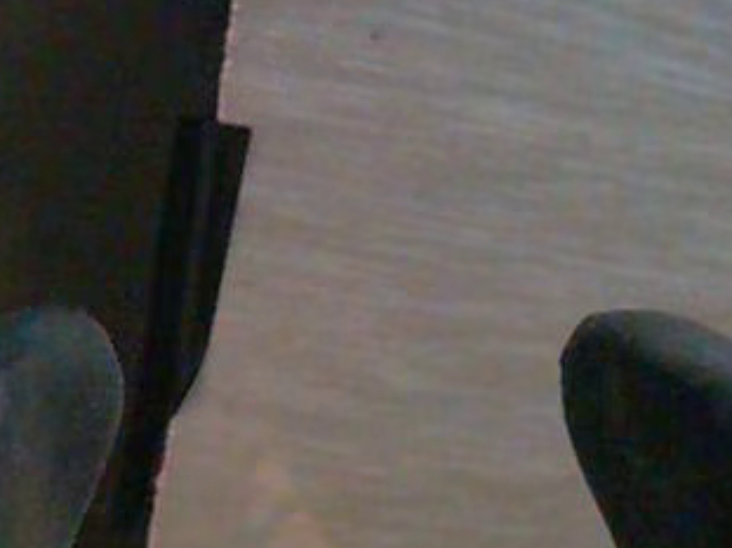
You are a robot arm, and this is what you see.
Prompt: What's the depth of the surface at [695, 67] in this frame (centimetres)? Roughly is fine. Return JSON.
Response: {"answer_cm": 23}

Prompt: What's the depth of the surface at [457, 488] in this frame (centimetres)? Roughly is fine. Return JSON.
Response: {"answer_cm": 28}

Prompt: Tell me the distance between the surface at [679, 332] and the surface at [55, 226]. I need it in centimetres. Roughly is fine. Return JSON.
Response: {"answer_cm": 17}

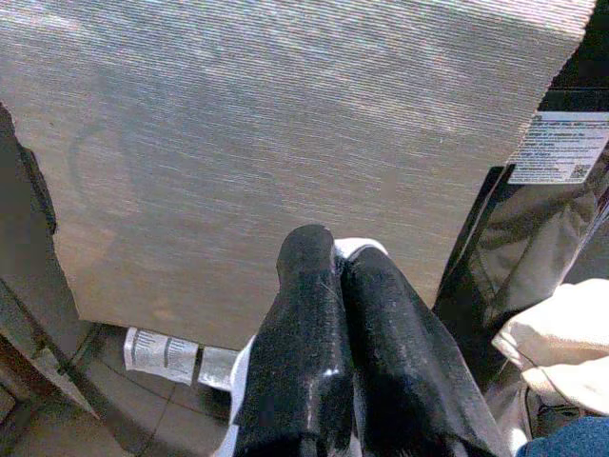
Prompt: What's the depth of the surface at [163, 324] in this frame (centimetres)? Roughly is fine. Return JSON.
Response: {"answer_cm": 36}

Prompt: What's the depth of the surface at [225, 69] in this frame (centimetres)? Roughly is fine. Return JSON.
Response: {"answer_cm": 21}

Prompt: Tell me the distance between the surface at [535, 96] and the surface at [488, 149]. I need it in centimetres. Roughly is fine. Return JSON.
Response: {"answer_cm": 3}

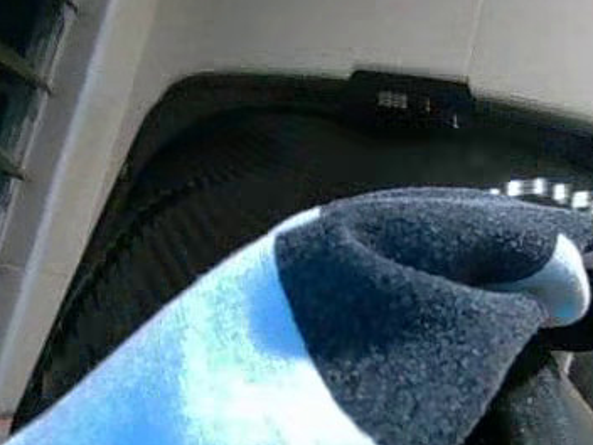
Prompt: What's the depth of the surface at [339, 290] in this frame (centimetres)? Roughly is fine. Return JSON.
Response: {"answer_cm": 6}

Prompt: What's the depth of the surface at [39, 393] in this frame (centimetres)? Roughly is fine. Return JSON.
Response: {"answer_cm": 59}

Prompt: Tell me the distance between the surface at [39, 393] and the surface at [585, 164]. I need it in centimetres. Roughly is fine. Return JSON.
Response: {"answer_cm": 49}

